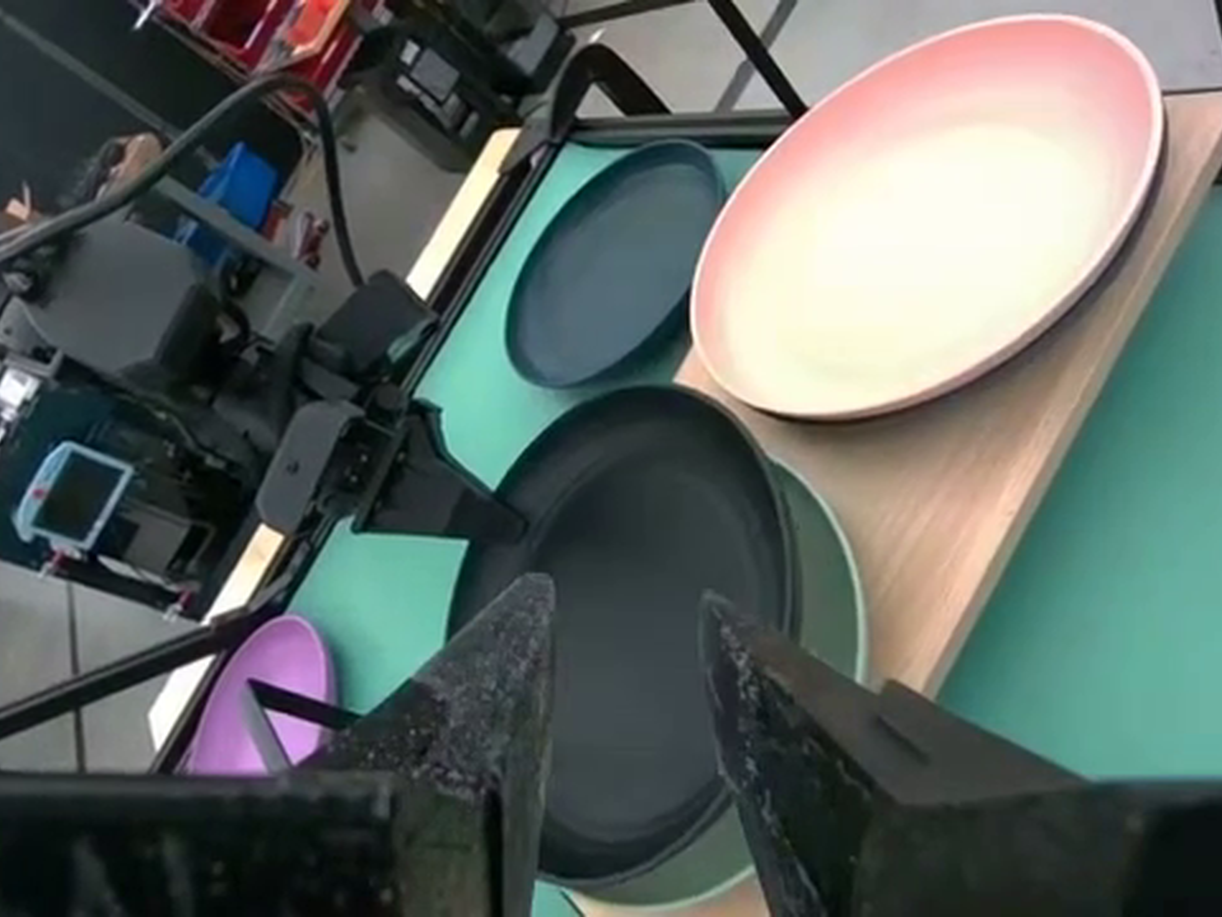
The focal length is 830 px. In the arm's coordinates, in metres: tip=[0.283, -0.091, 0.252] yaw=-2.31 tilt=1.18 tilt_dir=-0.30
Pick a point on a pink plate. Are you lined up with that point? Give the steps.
Pink plate: pixel (930, 215)
Where the gripper would land if it went straight down: (1170, 868)
Gap right in the image ≈ 0.020 m, after correcting for the viewing angle (in raw pixels, the point is left of the landing spot)
Gap up in the image ≈ 0.269 m
Image right, in the arm's axes = (cos(yaw), sin(yaw)) = (cos(-2.31), sin(-2.31)) = (-0.674, -0.739)
Image up, in the arm's axes = (-sin(yaw), cos(yaw)) = (0.739, -0.674)
Move = gap right × image right + gap up × image up = 0.020 × (-0.674, -0.739) + 0.269 × (0.739, -0.674) = (0.185, -0.196) m
Goal = tip + move = (0.283, -0.091) + (0.185, -0.196) = (0.468, -0.287) m
Distance to move = √(0.185² + (-0.196)²) = 0.270 m
Lined up (within 0.02 m)? 0.270 ≥ 0.02, so no
